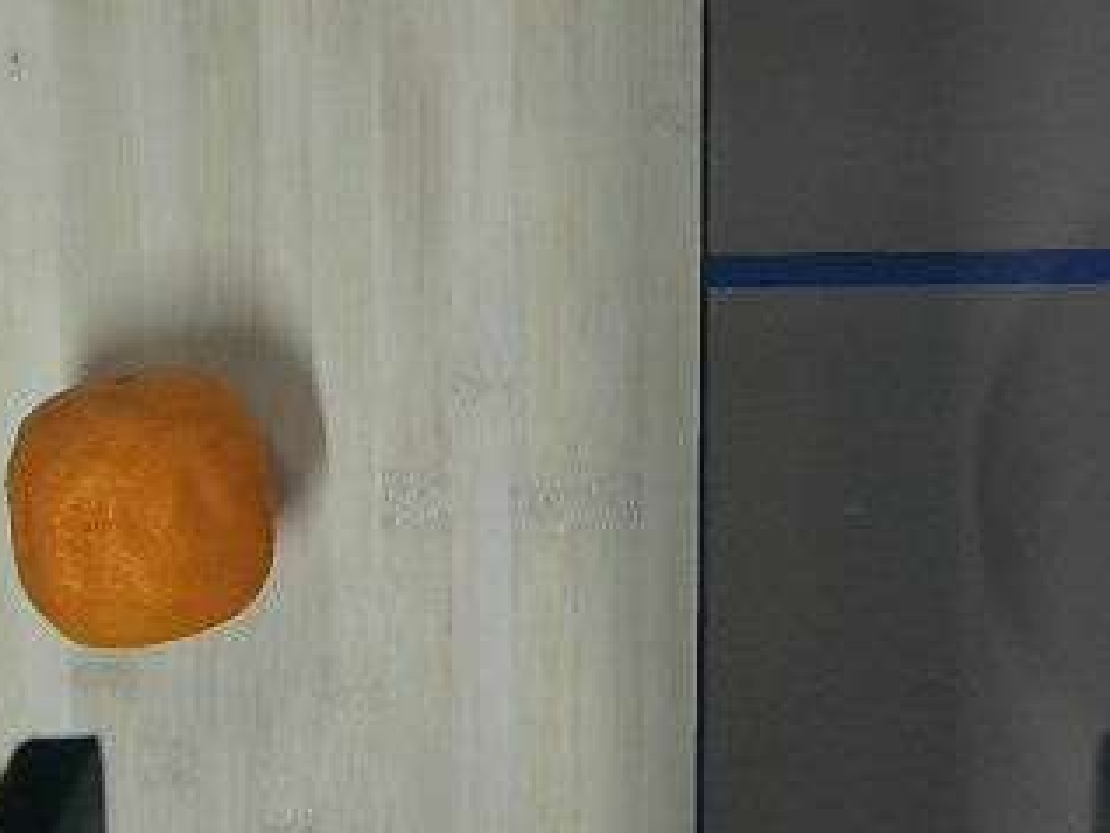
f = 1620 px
Down or up: in the picture, where is the orange at (x=138, y=470) compared with the bamboo cutting board at (x=393, y=194)?
Answer: down
With the gripper fingers opening to 0.1 meters, is the orange at (x=138, y=470) narrow enough to fit between them?
Answer: yes
Which horizontal direction does the orange at (x=138, y=470) take toward the bamboo cutting board at (x=393, y=194) in this image, right or left?
Answer: right
